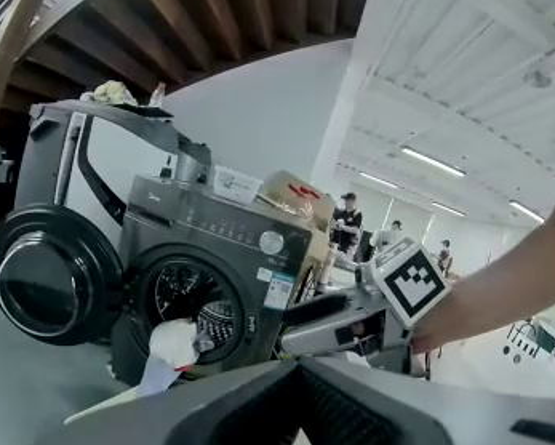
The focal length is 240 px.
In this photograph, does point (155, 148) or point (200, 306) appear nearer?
point (155, 148)

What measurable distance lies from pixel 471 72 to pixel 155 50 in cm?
258.3

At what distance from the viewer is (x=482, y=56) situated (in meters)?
1.350

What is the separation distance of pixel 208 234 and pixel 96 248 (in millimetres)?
356

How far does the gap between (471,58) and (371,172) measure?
291.9 cm

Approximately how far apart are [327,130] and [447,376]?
2.666 m

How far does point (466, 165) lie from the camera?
9.994 feet

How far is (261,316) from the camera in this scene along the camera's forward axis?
2.275 feet

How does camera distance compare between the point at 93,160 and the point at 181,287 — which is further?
the point at 181,287

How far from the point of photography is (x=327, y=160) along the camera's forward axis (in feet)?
7.764

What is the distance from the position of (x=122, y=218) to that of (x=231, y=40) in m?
1.578

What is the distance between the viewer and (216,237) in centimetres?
67.7

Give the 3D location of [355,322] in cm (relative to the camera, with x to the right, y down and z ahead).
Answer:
(8.3, 10.6, 23.6)

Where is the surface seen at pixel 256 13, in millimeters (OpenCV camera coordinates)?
(-160, -1452, 1389)

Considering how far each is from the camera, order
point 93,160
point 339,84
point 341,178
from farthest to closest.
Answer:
point 341,178, point 339,84, point 93,160

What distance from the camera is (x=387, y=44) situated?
1.598 m

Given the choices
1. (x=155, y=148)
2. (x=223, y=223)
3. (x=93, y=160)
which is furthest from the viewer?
(x=155, y=148)

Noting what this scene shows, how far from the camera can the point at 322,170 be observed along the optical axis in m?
2.325

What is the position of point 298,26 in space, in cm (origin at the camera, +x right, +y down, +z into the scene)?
(14.6, -155.1, 161.5)

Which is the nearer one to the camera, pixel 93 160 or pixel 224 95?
pixel 93 160

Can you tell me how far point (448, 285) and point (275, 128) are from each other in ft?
6.664

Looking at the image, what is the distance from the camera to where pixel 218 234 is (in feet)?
2.215

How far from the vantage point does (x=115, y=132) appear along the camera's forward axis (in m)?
0.844
